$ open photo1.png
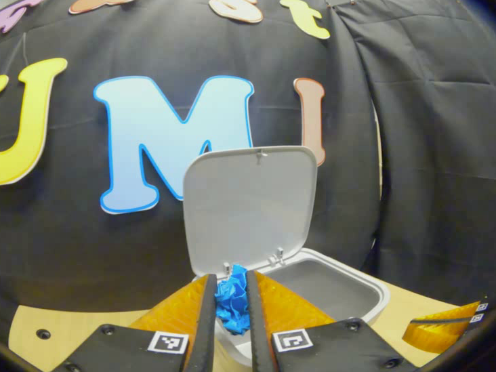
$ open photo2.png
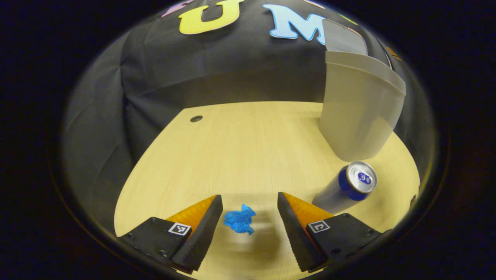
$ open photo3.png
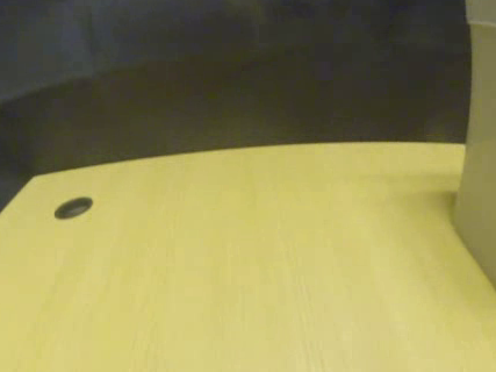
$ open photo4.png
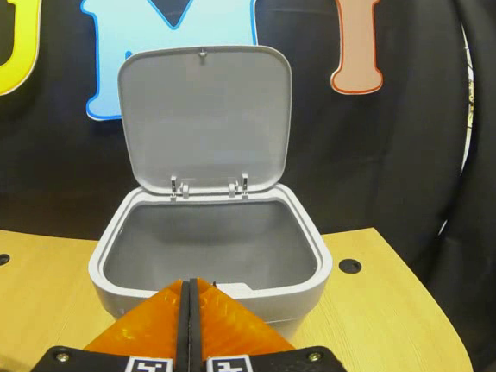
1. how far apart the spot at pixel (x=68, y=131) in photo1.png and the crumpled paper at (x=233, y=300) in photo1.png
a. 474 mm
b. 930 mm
a
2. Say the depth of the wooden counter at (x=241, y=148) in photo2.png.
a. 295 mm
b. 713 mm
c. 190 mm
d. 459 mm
a
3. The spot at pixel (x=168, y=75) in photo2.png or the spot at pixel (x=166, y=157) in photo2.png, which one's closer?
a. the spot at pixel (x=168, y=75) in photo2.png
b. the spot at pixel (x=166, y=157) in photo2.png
b
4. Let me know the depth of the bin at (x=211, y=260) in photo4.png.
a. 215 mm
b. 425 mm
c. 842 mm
b
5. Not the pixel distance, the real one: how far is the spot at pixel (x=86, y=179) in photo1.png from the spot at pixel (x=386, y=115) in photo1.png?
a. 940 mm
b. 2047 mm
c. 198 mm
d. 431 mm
a
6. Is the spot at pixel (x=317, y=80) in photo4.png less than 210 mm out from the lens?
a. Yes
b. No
b
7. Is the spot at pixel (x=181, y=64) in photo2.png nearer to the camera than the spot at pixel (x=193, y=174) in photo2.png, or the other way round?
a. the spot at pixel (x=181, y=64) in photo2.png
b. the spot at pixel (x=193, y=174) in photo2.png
b
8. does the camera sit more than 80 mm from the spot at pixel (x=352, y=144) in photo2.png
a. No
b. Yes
b
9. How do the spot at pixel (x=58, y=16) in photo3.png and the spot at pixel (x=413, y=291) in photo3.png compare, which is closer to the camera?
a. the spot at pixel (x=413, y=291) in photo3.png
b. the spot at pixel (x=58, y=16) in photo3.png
a
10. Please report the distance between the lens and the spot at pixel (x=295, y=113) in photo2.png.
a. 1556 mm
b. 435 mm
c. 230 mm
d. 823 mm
b
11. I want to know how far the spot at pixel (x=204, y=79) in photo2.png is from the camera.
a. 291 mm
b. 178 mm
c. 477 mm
c
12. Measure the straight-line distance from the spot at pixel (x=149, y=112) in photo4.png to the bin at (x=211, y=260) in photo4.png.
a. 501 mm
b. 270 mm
b
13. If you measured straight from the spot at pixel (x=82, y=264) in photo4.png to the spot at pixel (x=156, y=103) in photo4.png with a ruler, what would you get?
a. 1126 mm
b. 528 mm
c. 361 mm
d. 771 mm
b
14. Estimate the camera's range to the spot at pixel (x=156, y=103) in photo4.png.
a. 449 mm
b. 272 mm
b
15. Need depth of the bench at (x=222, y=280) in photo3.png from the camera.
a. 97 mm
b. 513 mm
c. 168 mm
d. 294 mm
d
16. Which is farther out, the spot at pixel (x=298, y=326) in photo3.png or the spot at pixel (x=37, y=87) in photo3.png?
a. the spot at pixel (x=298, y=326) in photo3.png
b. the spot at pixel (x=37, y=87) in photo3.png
b
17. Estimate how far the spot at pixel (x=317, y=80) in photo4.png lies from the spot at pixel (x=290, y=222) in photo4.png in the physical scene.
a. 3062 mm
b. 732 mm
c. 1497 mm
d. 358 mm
d
